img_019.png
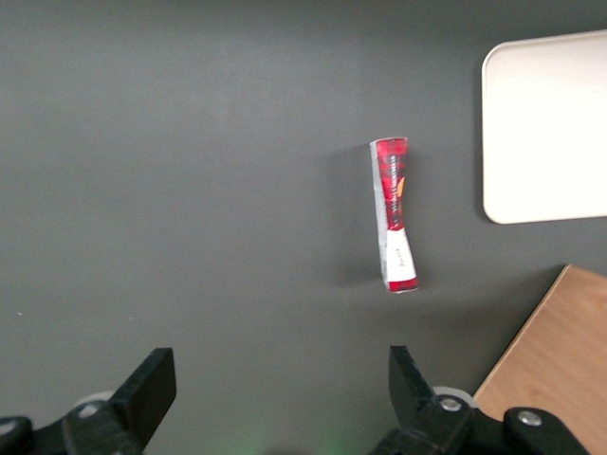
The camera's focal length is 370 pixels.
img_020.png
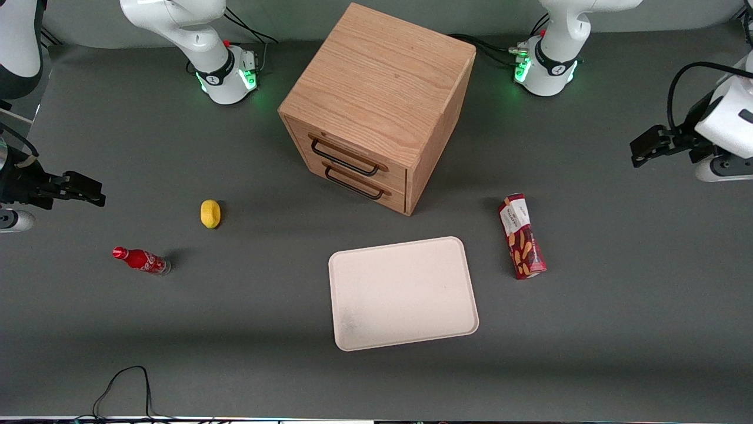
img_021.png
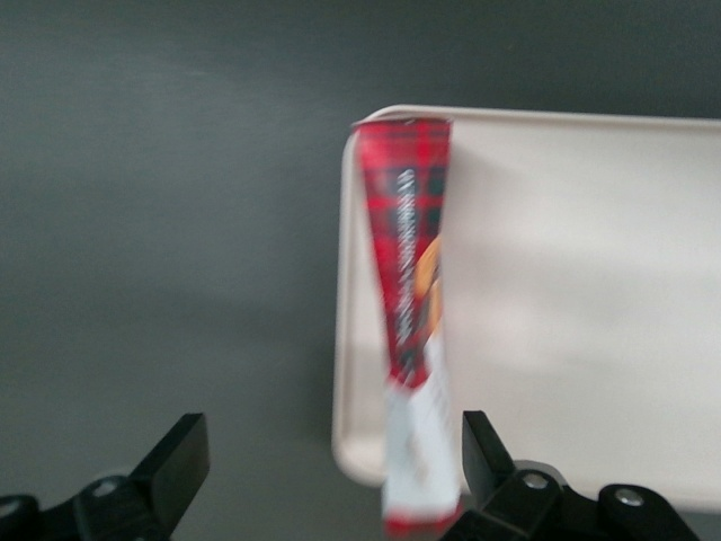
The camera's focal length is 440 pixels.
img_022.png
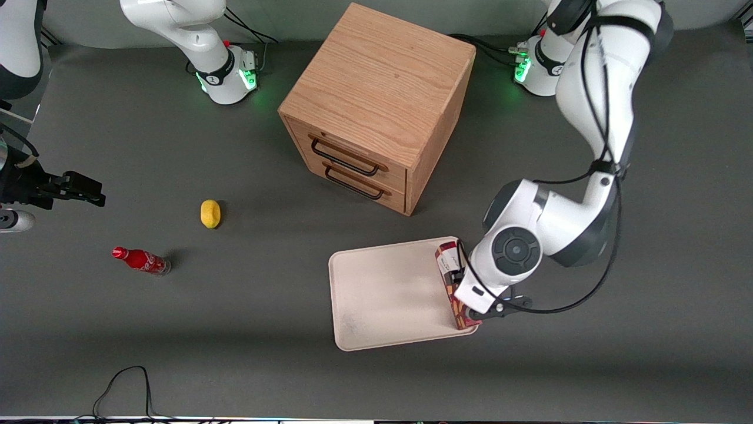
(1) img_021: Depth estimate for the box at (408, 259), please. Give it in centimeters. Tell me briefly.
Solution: Somewhere near 20.4 centimeters.
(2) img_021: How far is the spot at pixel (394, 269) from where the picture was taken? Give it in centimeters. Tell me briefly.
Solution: The camera is 20.6 centimeters from the spot at pixel (394, 269).
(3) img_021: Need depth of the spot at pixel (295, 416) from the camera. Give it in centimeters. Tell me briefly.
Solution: About 32.7 centimeters.
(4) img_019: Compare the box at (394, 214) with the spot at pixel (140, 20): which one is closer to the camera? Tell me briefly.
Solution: The box at (394, 214), I think.
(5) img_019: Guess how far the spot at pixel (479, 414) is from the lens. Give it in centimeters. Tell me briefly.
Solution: About 10.5 centimeters.
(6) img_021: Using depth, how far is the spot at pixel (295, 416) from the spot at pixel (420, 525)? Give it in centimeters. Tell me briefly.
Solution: They're about 13.2 centimeters apart.
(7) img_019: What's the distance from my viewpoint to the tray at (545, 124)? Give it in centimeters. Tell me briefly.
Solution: 55.5 centimeters from the camera.
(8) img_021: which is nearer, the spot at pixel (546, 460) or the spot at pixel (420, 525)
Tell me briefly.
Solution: The spot at pixel (420, 525) is in front.
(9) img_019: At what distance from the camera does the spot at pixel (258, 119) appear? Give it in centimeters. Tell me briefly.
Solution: It's roughly 58.0 centimeters from the lens.
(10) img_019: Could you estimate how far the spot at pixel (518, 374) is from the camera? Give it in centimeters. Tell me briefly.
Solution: About 56.6 centimeters from the camera.
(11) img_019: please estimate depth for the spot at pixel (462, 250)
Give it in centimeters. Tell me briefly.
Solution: The camera is 59.8 centimeters from the spot at pixel (462, 250).
